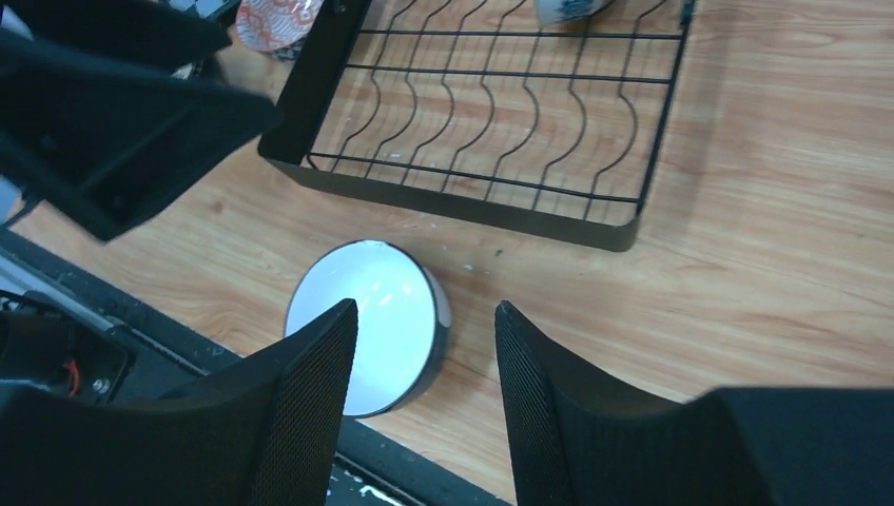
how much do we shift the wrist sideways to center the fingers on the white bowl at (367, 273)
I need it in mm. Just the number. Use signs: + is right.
-47

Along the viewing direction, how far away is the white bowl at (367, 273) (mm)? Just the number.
316

